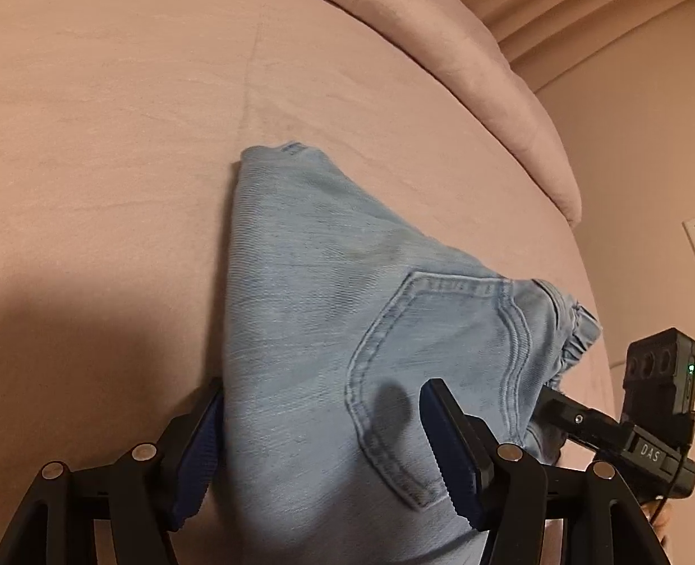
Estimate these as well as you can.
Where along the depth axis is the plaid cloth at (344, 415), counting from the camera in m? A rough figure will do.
The camera can't see the plaid cloth from here.
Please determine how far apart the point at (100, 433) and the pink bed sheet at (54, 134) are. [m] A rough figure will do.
Roughly 0.10 m in a straight line.
